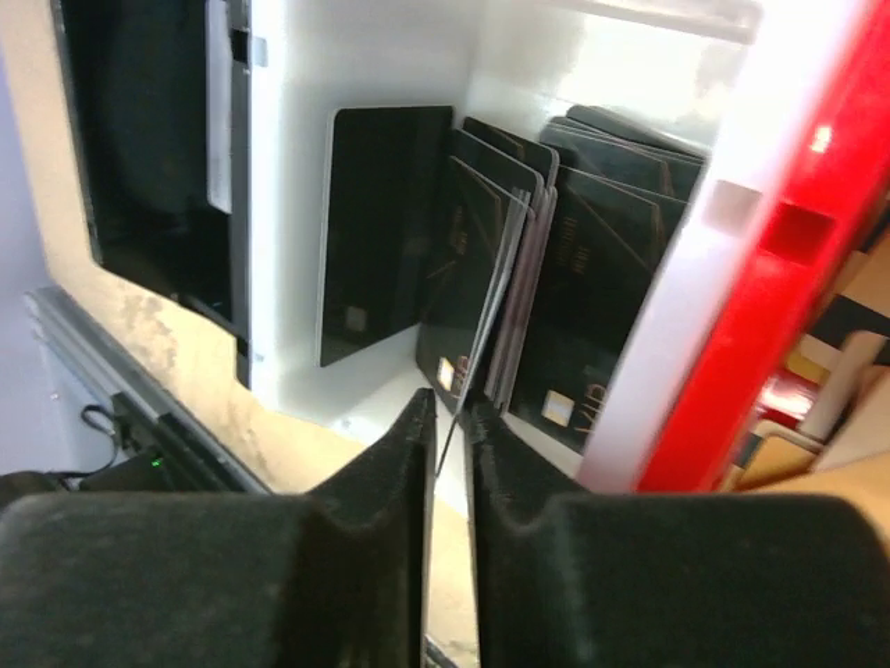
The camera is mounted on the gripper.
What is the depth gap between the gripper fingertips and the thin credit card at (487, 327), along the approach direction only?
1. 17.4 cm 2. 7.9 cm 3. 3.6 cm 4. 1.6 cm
3
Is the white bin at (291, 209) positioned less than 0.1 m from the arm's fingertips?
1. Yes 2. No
1
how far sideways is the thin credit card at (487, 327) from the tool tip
Right 1.2 cm
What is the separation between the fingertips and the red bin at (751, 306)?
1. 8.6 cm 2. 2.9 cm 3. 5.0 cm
1
